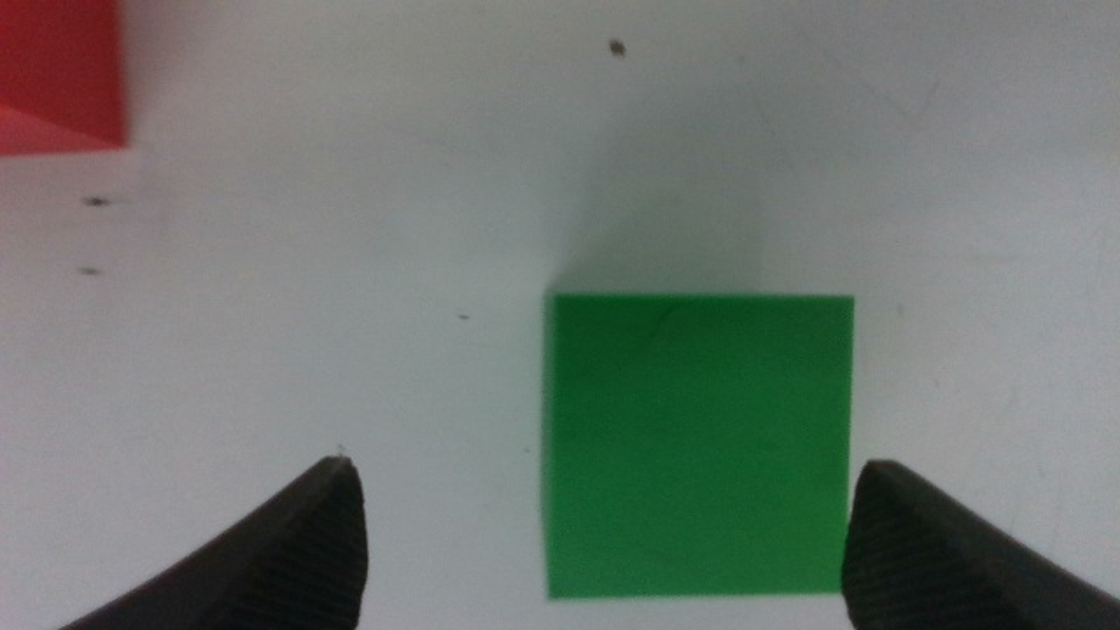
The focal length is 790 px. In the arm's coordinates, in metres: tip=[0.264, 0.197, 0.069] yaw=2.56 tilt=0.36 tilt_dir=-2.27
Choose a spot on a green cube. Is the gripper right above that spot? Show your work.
Green cube: pixel (697, 396)
Going straight down, the gripper lands at: (589, 482)
Gap right in the picture ≈ 0.019 m
Gap up in the picture ≈ 0.016 m
Picture right, in the arm's axes = (cos(yaw), sin(yaw)) = (cos(2.56), sin(2.56)) = (-0.836, 0.549)
Picture up, in the arm's axes = (-sin(yaw), cos(yaw)) = (-0.549, -0.836)
Move = gap right · picture right + gap up · picture up = 0.019 · (-0.836, 0.549) + 0.016 · (-0.549, -0.836) = (-0.025, -0.003) m
New position = tip + move = (0.264, 0.197) + (-0.025, -0.003) = (0.239, 0.194) m
Length of the move = √((-0.025)² + (-0.003)²) = 0.025 m
Lined up (within 0.02 m)? 0.025 ≥ 0.02, so no
